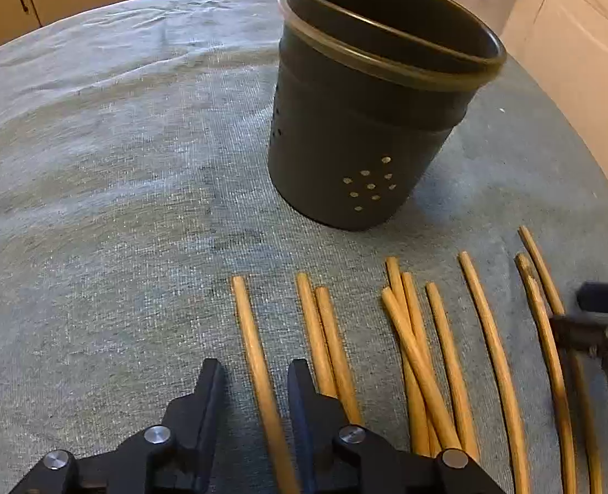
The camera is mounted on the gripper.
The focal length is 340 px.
### For this photo, is the dark grey perforated holder seen at [376, 102] or the cloth seen at [84, 224] closer to the camera?
the dark grey perforated holder

### Would you say the surface at [95, 375] lies more than 240 millimetres from where the camera is? Yes or no?
no

### The surface at [108, 42] or the surface at [191, 90]: which one is farther away from the camera?
the surface at [108, 42]

